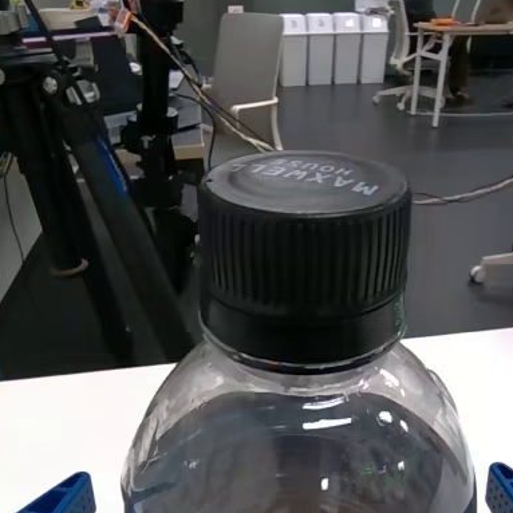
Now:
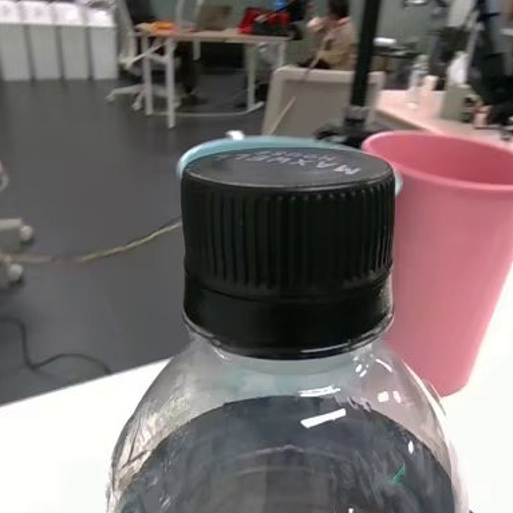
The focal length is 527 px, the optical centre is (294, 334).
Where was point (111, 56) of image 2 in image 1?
[381, 61]
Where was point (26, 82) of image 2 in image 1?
[301, 87]
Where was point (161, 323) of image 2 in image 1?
[416, 318]
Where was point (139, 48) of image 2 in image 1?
[414, 47]
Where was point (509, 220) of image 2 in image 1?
out of view
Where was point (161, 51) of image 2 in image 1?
[436, 48]
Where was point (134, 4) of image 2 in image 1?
[414, 4]
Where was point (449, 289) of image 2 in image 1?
out of view
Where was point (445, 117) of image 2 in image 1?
out of view
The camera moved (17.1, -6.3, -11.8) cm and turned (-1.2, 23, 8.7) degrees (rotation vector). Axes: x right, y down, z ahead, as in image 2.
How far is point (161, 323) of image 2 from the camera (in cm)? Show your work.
Same point in image 1: (416, 318)
Lens distortion: small
Without the rotation = (416, 318) rotated by (1.2, -23, -8.7) degrees = (198, 305)
Shift in x = 198 - 161 = 37 px
Pixels from centre = 198 - 294 = -96 px
Depth = (focal length × move right - pixels from centre × move ahead) / shift = (527 × 17.1 - (-96) × (-11.8)) / 37 = (9011.7 - 1132.8) / 37 = 7878.9 / 37 = 212.9 cm
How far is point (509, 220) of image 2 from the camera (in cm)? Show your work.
Same point in image 1: out of view, so can't triangulate
Depth ≈ 42.4 cm
